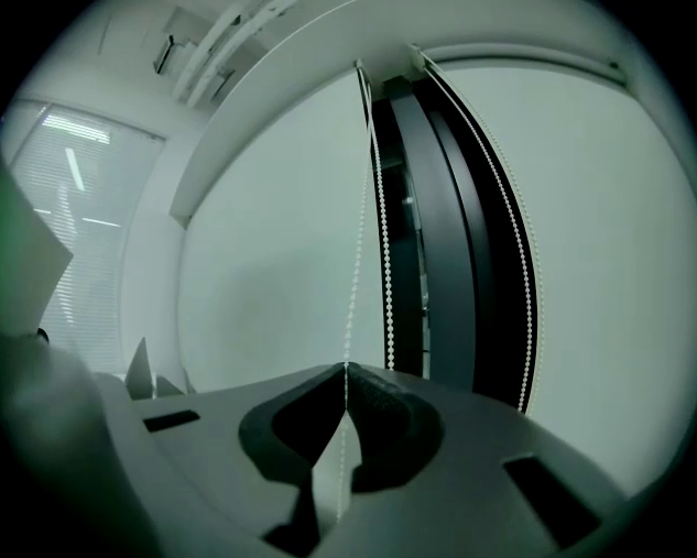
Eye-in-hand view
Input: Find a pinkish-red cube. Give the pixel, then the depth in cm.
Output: Not in frame.
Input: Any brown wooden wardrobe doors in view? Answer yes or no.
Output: No.
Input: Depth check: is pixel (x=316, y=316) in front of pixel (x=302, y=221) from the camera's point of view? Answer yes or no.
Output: Yes.
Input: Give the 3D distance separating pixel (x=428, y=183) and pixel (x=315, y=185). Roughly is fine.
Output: Approximately 17 cm.
